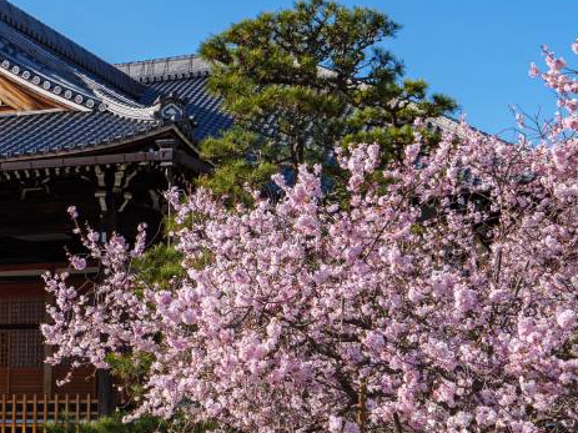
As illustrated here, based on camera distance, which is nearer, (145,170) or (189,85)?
(145,170)

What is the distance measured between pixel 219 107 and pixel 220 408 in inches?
749

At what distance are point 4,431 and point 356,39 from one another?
8660mm

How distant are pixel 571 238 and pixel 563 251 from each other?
0.18 m

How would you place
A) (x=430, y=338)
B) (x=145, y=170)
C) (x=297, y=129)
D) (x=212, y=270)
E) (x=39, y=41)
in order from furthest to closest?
1. (x=39, y=41)
2. (x=145, y=170)
3. (x=297, y=129)
4. (x=212, y=270)
5. (x=430, y=338)

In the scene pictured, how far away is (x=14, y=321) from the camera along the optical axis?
20347 millimetres

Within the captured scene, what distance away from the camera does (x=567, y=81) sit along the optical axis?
691cm

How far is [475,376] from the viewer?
642 centimetres

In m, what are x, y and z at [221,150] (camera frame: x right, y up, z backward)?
(-0.92, 0.90, -14.22)

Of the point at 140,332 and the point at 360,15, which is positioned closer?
the point at 140,332

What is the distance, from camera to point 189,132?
16.3m

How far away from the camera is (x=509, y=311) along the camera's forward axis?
7063mm

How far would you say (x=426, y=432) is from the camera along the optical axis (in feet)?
22.4

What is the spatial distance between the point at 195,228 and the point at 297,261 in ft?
7.74

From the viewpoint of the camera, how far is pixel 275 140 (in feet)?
46.2

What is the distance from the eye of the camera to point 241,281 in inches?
272

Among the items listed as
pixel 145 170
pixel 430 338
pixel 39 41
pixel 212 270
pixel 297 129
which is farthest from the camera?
pixel 39 41

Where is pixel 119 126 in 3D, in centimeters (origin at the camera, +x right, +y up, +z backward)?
(-287, 152, -1754)

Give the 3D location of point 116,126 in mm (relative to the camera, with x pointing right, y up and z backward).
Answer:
(-2916, 1522, -17580)

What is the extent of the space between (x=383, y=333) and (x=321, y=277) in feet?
1.93

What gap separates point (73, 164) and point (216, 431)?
893 cm

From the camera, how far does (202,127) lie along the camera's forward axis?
22845 millimetres

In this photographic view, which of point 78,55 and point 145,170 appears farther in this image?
point 78,55
